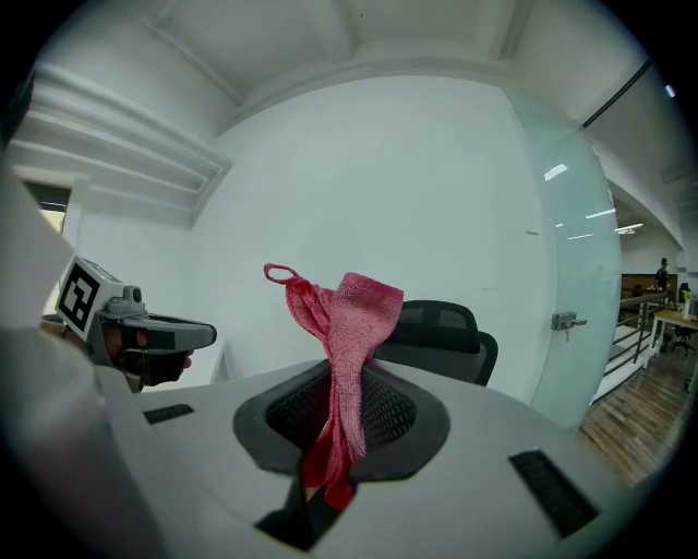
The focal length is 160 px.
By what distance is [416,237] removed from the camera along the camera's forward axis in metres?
0.704

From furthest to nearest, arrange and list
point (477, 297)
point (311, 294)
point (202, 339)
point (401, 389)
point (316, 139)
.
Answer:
1. point (316, 139)
2. point (477, 297)
3. point (202, 339)
4. point (311, 294)
5. point (401, 389)

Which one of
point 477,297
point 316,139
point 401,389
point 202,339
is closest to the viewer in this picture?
point 401,389

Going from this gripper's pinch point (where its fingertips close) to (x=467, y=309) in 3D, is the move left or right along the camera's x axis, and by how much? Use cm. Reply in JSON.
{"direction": "right", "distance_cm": 42.8}

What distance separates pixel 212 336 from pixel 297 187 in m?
0.914

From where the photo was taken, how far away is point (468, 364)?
20.02 inches

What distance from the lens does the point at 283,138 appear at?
2.892 ft

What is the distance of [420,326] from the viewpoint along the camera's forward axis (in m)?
0.580

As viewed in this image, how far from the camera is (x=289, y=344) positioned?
861 mm

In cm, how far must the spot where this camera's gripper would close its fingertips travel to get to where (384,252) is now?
67.5

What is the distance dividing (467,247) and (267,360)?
4.127ft

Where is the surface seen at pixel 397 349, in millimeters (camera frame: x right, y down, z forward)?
(205, 313, 652)

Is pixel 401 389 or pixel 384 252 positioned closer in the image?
pixel 401 389

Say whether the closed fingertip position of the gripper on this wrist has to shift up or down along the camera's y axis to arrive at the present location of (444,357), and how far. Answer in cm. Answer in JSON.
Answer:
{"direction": "down", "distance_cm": 26.4}

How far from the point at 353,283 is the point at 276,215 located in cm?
95.6

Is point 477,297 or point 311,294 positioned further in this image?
point 477,297

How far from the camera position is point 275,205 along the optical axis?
34.90 inches

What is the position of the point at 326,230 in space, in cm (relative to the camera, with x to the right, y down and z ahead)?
(-11.3, -22.8, 80.8)

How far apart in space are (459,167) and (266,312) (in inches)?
51.41

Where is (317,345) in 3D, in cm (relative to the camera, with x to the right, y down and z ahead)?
(-16.3, 36.2, 81.7)

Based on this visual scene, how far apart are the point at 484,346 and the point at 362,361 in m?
0.688

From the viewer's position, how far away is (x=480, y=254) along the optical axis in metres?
0.629

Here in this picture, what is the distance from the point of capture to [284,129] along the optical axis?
88.0 cm

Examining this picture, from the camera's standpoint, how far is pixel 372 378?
0.263 ft

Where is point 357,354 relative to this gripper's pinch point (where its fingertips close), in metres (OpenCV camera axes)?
(0.012, -0.006, -0.014)

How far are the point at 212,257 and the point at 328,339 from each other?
4.598ft
